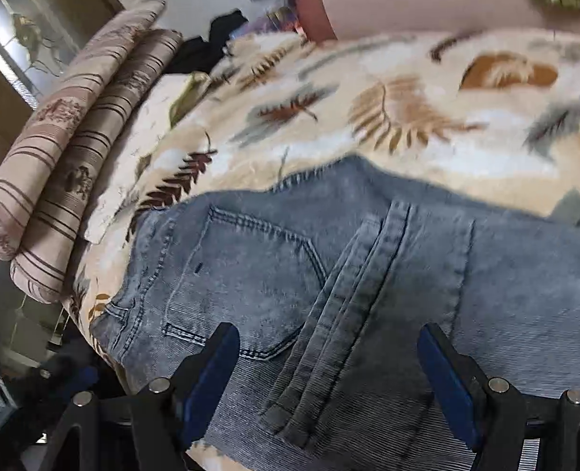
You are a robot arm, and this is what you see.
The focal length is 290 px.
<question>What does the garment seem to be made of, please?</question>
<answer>Denim fabric</answer>
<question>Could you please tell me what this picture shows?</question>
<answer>A pair of grey denim jeans lies on leaf-patterned fabric, with a gripper's dark fingers reaching in from the bottom of the view.</answer>
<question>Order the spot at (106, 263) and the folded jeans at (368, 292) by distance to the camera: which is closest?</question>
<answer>the folded jeans at (368, 292)</answer>
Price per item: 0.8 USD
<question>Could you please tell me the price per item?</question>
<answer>0.8 USD</answer>
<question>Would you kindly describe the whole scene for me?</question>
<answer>A faded grey garment with visible stitching and a back pocket is spread over cream fabric printed with brown and grey leaves. On the left, rolled or folded patterned fabric stands near the edge of the surface. Two dark, rounded gripper fingers are visible in the foreground.</answer>
